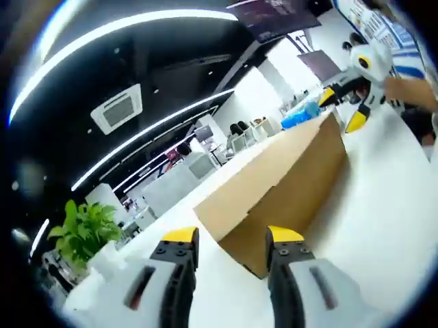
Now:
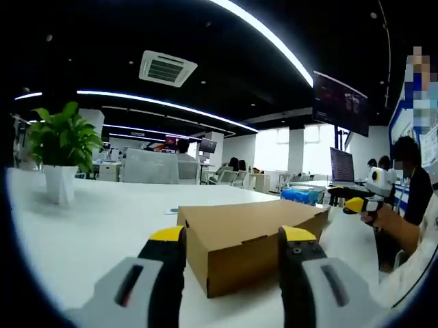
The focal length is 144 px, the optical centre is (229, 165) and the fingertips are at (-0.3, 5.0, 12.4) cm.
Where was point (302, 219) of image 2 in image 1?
[310, 138]
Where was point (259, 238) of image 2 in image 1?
[266, 194]
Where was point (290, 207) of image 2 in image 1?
[293, 134]
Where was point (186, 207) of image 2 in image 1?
[197, 207]
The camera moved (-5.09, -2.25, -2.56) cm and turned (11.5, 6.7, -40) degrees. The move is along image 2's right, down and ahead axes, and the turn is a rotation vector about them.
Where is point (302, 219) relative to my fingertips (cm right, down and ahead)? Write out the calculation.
Same point in image 1: (310, 138)
Lens distortion: too large to triangulate
Estimated depth ≈ 22.0 cm
Right of the camera ≈ 13.1 cm
Down from the camera ≈ 9.6 cm
Offset = (right, down, depth) - fingertips = (13.1, 9.6, 22.0) - (-0.3, 5.0, 12.4) = (13.4, 4.6, 9.6) cm
Between the fingers? no
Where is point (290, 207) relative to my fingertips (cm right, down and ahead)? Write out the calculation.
Same point in image 1: (293, 134)
Lens distortion: small
Corrected for the turn = (293, 134) rotated by (-11.5, -6.7, 40) degrees = (270, 203)
Disparity in x = 270 - 290 = -20 px
Pixels from centre = 270 - 229 = 41 px
Depth = (focal length · move right - pixels from centre · move ahead) / disparity = (144 · (-5.09) - 41 · (-2.56)) / (-20) = (-732.96 - (-104.96)) / (-20) = -628 / (-20) = 31.4 cm
Right of the camera ≈ 14.7 cm
Down from the camera ≈ 10.0 cm
Offset = (right, down, depth) - fingertips = (14.7, 10.0, 31.4) - (-0.3, 5.0, 12.4) = (15.0, 5.0, 19.0) cm
Between the fingers? no
